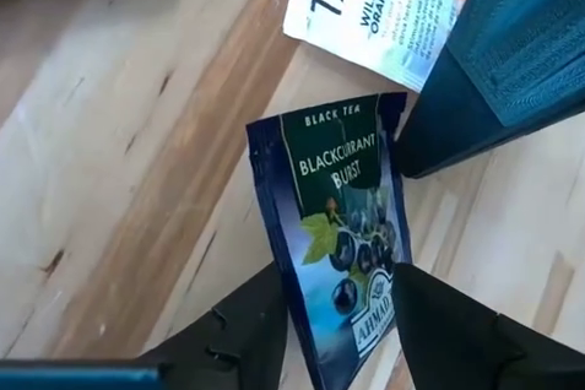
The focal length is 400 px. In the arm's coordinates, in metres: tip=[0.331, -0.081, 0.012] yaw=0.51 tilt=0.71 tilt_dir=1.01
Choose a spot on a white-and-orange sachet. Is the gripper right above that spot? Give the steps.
White-and-orange sachet: pixel (380, 25)
Where the gripper would land: (348, 283)
Error right in the picture ≈ 0.014 m
Error up in the picture ≈ 0.075 m
Picture right, in the arm's axes = (cos(yaw), sin(yaw)) = (cos(0.51), sin(0.51)) = (0.873, 0.488)
Picture up, in the arm's axes = (-sin(yaw), cos(yaw)) = (-0.488, 0.873)
Move = error right * picture right + error up * picture up = 0.014 * (0.873, 0.488) + 0.075 * (-0.488, 0.873) = (-0.024, 0.072) m
Target = tip + move = (0.331, -0.081) + (-0.024, 0.072) = (0.307, -0.009) m
Distance to move = sqrt((-0.024)^2 + 0.072^2) = 0.076 m
Lined up (within 0.02 m)? 0.076 >= 0.02, so no
